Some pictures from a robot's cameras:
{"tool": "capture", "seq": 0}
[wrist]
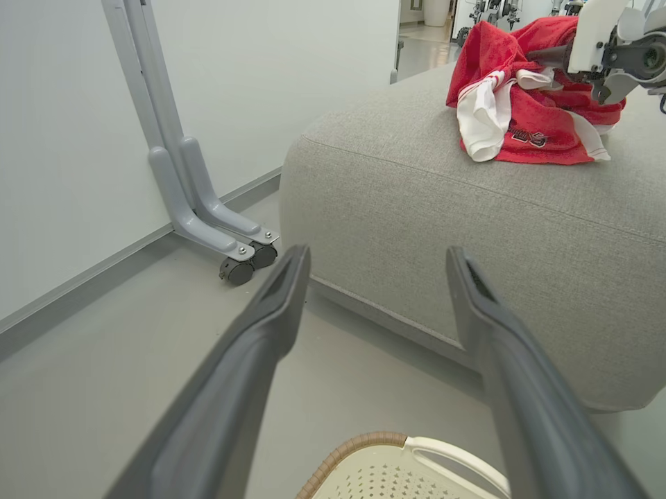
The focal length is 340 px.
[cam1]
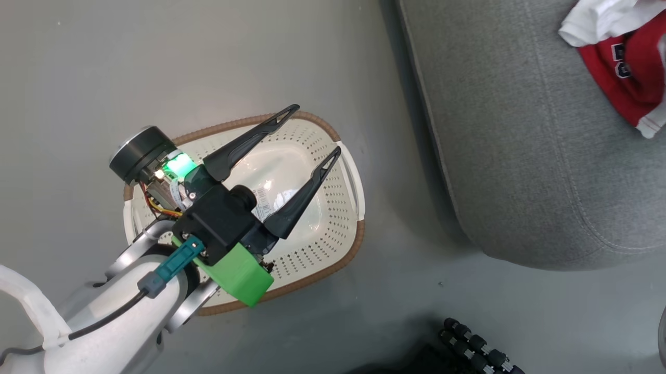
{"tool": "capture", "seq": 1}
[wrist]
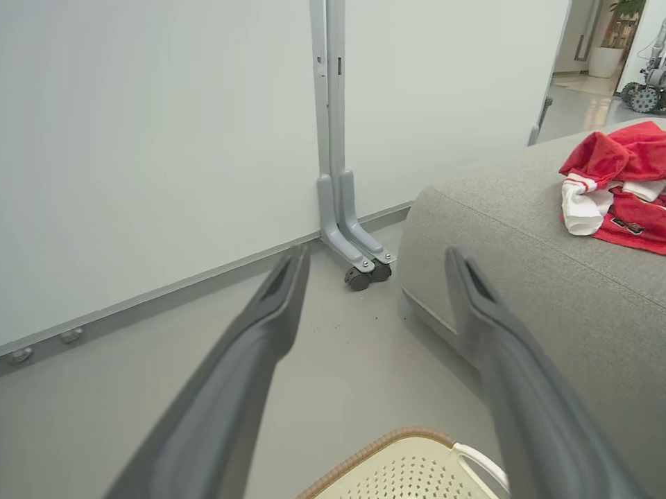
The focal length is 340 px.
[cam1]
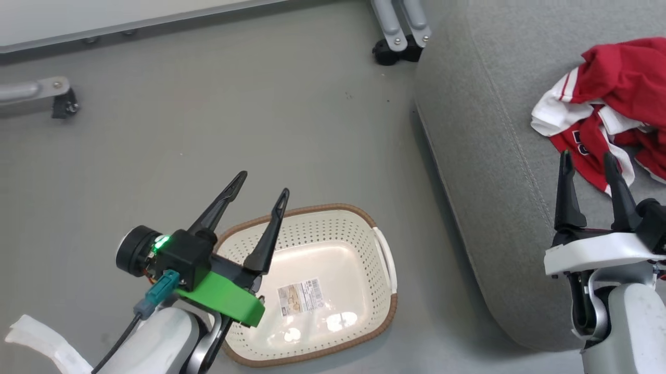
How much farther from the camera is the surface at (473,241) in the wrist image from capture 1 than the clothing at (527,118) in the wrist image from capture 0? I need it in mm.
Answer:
148 mm
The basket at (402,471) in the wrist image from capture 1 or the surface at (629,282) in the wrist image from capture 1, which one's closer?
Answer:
The surface at (629,282) in the wrist image from capture 1
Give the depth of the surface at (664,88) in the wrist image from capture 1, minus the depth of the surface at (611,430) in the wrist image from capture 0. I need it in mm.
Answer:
2039 mm
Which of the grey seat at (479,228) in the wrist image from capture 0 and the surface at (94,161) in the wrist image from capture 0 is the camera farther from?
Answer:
The surface at (94,161) in the wrist image from capture 0
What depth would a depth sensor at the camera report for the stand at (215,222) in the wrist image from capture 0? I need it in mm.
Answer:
758 mm
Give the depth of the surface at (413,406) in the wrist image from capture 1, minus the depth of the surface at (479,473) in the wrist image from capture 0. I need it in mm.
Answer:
298 mm
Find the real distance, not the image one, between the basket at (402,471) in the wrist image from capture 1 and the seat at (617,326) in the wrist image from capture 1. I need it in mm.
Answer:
323 mm
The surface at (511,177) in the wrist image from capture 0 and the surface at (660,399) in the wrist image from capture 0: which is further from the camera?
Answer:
The surface at (660,399) in the wrist image from capture 0
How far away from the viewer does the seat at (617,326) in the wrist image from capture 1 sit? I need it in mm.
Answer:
346 mm
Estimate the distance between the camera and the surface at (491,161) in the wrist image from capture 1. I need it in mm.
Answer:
598 mm
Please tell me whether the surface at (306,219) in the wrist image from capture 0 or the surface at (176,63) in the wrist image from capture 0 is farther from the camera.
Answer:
The surface at (176,63) in the wrist image from capture 0
